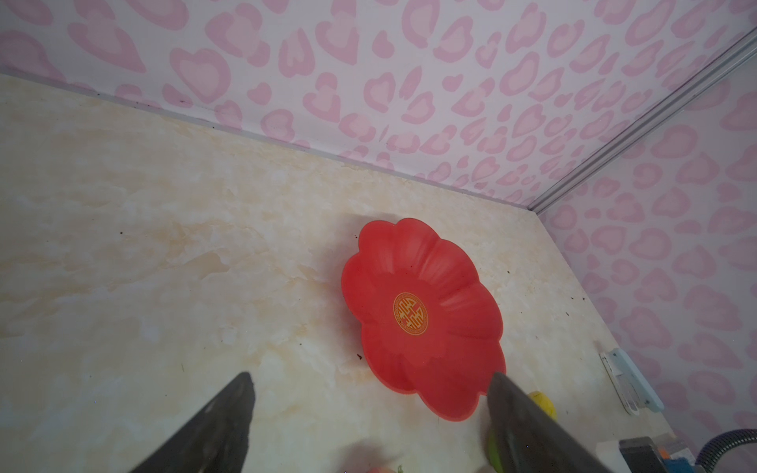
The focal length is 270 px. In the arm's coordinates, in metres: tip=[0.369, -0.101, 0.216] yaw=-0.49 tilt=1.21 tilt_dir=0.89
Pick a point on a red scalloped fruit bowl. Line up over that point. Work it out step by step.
Red scalloped fruit bowl: pixel (430, 262)
Spot straight below the gripper: (262, 442)
Gap right in the image ~ 0.206 m
Gap up in the image ~ 0.226 m
Image right, in the arm's axes = (cos(yaw), sin(yaw)) = (cos(-0.49), sin(-0.49)) = (0.882, -0.471)
Image up, in the arm's axes = (-sin(yaw), cos(yaw)) = (0.471, 0.882)
Move = gap right * image right + gap up * image up = 0.206 * (0.882, -0.471) + 0.226 * (0.471, 0.882) = (0.288, 0.102) m
Goal = tip + move = (0.369, -0.101) + (0.288, 0.102) = (0.657, 0.001) m
Length of the move = sqrt(0.288**2 + 0.102**2) = 0.306 m
Lined up before moving (within 0.02 m)? 0.306 >= 0.02, so no
